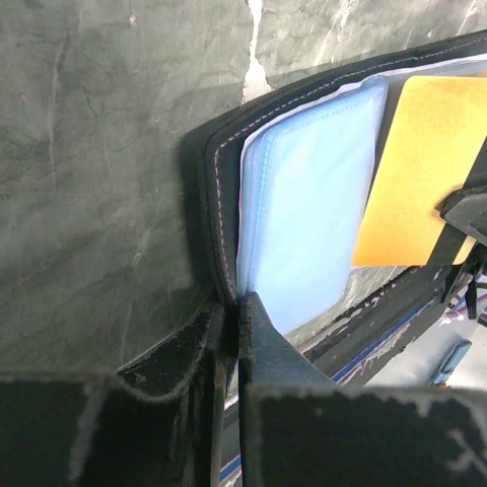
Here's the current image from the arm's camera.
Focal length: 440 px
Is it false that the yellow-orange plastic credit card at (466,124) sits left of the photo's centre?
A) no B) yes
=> B)
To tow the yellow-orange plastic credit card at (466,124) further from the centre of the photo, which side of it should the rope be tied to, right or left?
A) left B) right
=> B)
